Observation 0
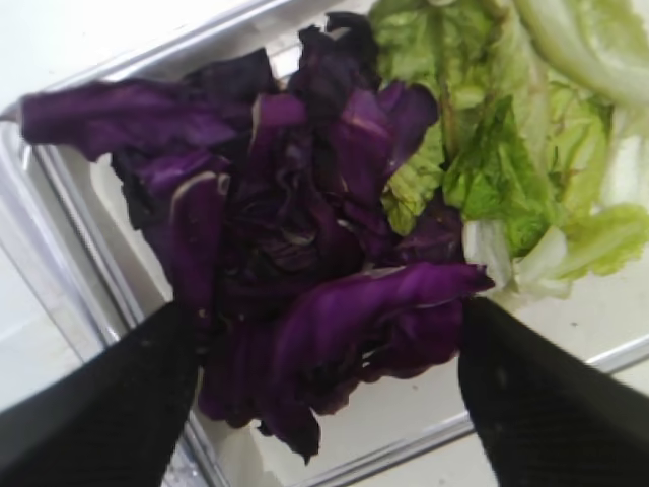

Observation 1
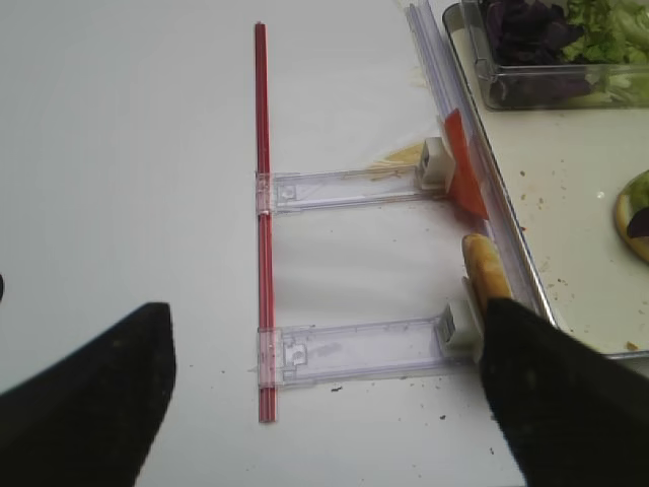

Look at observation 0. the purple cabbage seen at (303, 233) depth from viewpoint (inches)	6.5
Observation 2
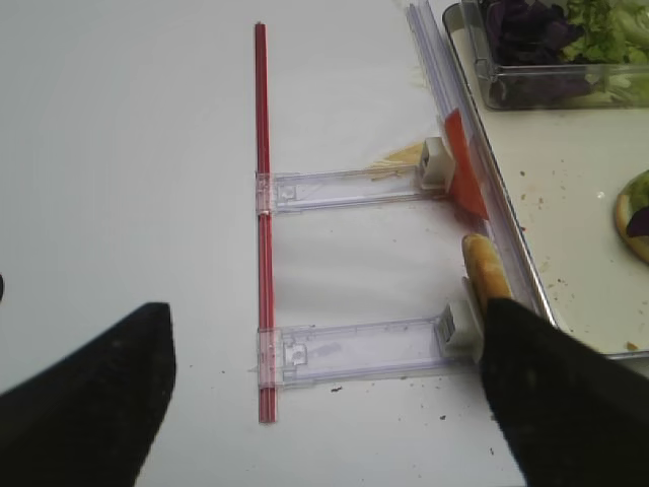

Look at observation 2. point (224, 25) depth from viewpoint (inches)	20.8
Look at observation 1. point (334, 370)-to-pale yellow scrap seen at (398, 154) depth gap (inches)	3.9
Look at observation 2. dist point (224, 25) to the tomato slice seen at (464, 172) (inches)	12.5
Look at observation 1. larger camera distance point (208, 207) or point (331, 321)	point (208, 207)
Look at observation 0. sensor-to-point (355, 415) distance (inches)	7.7
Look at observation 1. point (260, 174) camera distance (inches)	16.5
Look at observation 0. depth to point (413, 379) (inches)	7.7
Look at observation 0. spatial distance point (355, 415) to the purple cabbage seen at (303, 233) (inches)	3.2
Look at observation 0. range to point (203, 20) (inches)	6.6
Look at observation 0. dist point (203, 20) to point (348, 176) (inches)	2.8
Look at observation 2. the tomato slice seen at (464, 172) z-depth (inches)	14.3
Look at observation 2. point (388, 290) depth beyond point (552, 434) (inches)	10.5
